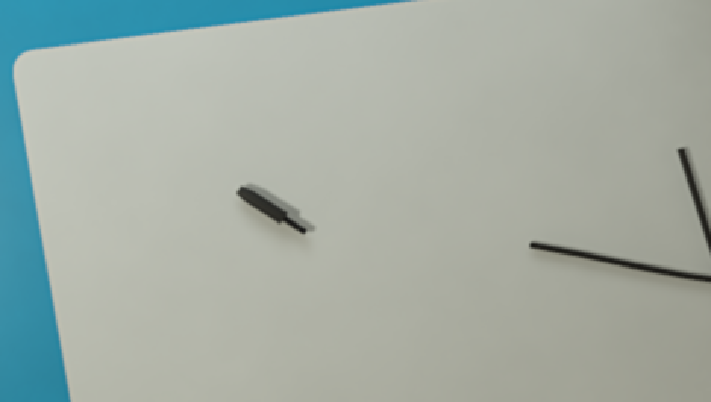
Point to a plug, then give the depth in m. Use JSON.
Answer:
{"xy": [267, 208], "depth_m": 0.375}

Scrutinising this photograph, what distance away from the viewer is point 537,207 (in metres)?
0.40

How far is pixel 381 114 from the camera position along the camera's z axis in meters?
0.38

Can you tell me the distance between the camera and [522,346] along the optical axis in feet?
1.33

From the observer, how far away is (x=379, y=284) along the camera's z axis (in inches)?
15.53

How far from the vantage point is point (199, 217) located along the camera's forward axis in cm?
38.0

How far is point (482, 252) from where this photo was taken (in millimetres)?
398
